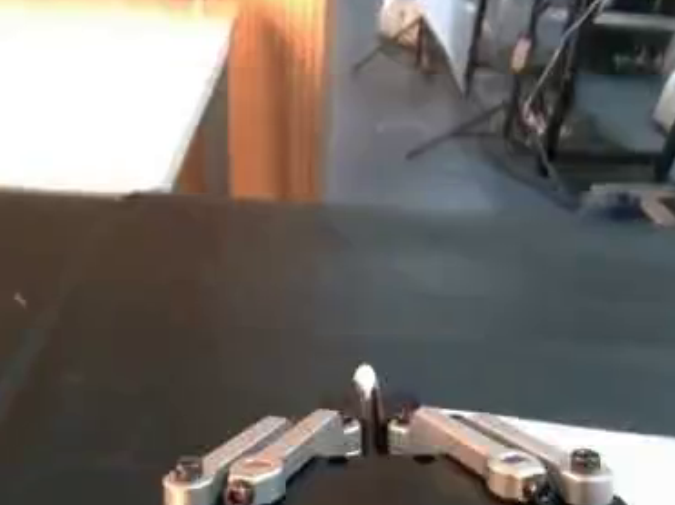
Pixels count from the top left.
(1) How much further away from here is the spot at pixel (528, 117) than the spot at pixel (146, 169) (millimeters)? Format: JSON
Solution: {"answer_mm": 1932}
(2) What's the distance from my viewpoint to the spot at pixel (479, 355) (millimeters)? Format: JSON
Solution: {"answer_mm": 304}
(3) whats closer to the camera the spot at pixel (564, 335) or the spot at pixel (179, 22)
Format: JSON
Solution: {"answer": "spot at pixel (564, 335)"}
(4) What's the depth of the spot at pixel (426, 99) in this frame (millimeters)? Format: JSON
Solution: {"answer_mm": 2981}
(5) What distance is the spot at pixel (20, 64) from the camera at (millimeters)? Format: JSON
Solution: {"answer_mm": 606}
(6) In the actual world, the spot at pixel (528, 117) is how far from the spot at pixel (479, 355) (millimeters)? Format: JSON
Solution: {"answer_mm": 2256}
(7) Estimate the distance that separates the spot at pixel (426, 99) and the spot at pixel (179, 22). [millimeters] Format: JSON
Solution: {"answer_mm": 2348}
